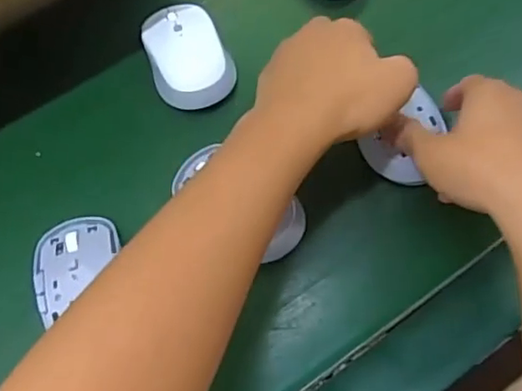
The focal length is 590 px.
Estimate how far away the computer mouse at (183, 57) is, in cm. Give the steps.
Edge pixels: (171, 5), (206, 108)
Physical size ≈ 8.8 cm
Size in the image = sqrt((206 - 171)^2 + (108 - 5)^2) = 109 px
Distance = focal length * physical size / size in the image = 590 * 8.8 / 109 = 47.6 cm
